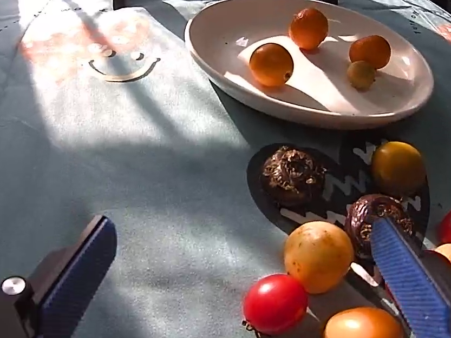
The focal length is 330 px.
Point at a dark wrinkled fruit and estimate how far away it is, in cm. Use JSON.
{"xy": [292, 178], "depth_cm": 20.6}
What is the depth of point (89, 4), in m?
0.434
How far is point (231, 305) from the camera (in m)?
0.157
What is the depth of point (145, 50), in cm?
33.9
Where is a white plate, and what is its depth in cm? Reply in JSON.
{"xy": [319, 95], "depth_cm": 29.8}
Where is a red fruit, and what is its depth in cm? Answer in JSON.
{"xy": [276, 300], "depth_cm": 13.9}
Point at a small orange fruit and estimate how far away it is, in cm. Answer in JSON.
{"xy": [270, 63], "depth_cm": 27.8}
